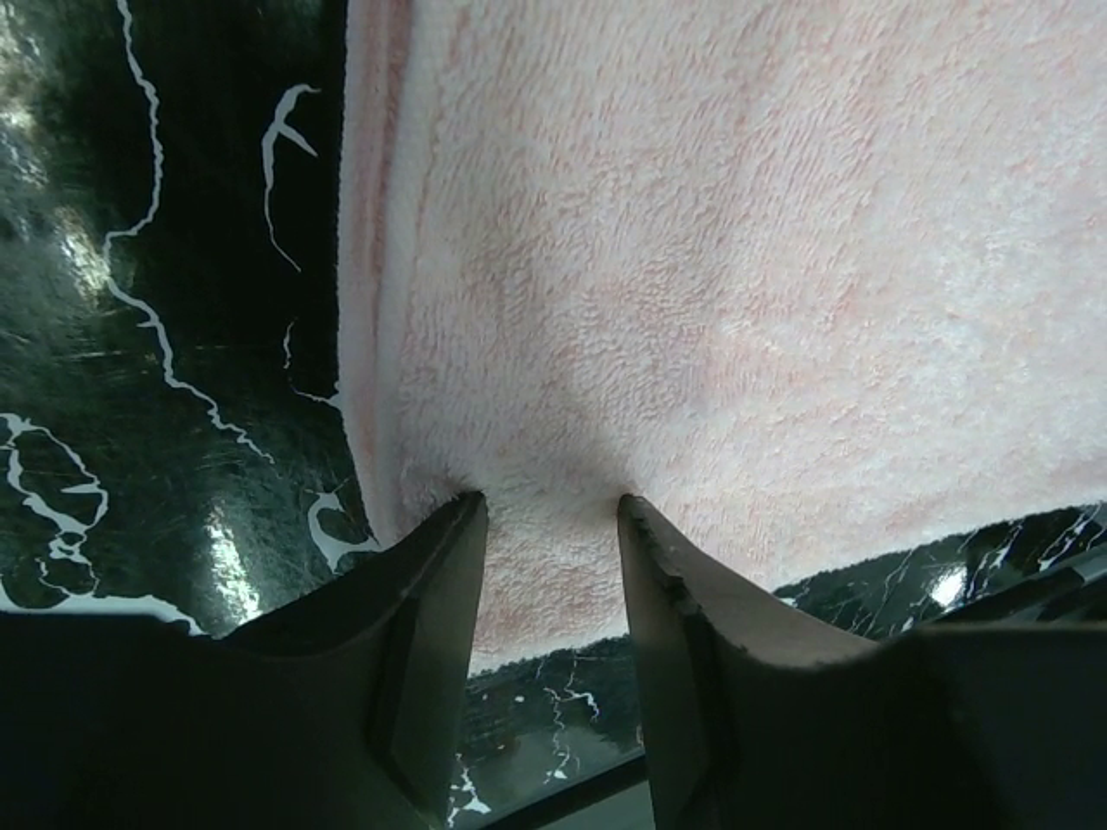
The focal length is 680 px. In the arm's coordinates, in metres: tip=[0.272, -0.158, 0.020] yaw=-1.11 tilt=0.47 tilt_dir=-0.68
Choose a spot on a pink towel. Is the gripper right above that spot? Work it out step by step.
Pink towel: pixel (751, 267)
Going straight down, the gripper lands at: (547, 508)
Offset right in the picture ≈ 0.045 m
Offset up in the picture ≈ 0.048 m
Picture right, in the arm's axes = (cos(yaw), sin(yaw)) = (cos(-1.11), sin(-1.11)) = (0.445, -0.896)
Picture up, in the arm's axes = (-sin(yaw), cos(yaw)) = (0.896, 0.445)
Move = offset right · picture right + offset up · picture up = 0.045 · (0.445, -0.896) + 0.048 · (0.896, 0.445) = (0.063, -0.019) m
Target = tip + move = (0.272, -0.158) + (0.063, -0.019) = (0.335, -0.177) m
Distance to move = √(0.063² + (-0.019)²) = 0.066 m
Lined up (within 0.02 m)? 0.066 ≥ 0.02, so no
